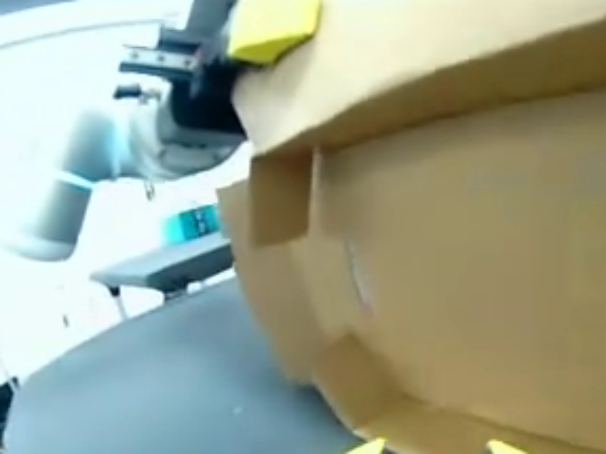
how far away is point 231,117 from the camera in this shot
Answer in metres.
Its depth is about 0.257 m.
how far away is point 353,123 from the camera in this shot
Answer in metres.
Its depth is about 0.154 m.
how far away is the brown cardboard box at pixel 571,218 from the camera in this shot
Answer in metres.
Its depth is about 0.119 m.
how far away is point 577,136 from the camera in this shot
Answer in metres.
Its depth is about 0.110 m.
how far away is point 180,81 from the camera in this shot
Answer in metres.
Its depth is about 0.234 m.
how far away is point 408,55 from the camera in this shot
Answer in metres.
Its depth is about 0.113 m.
